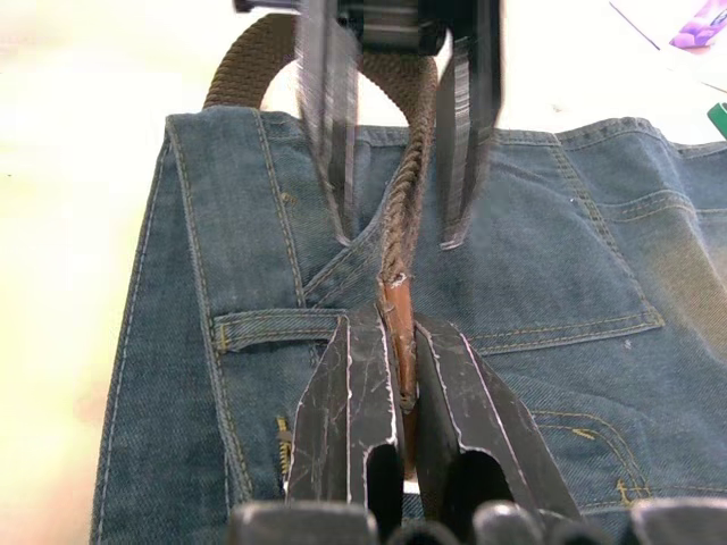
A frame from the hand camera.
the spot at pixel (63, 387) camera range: 15 centimeters
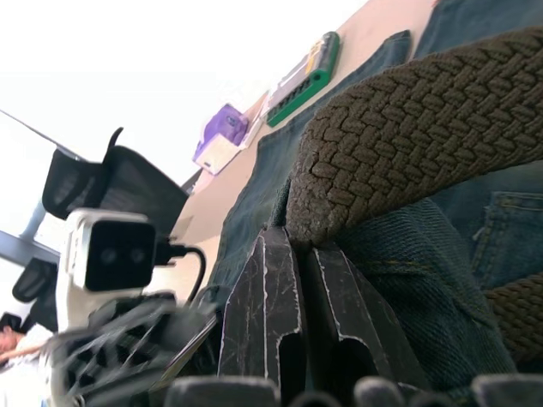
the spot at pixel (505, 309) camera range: 14 centimeters
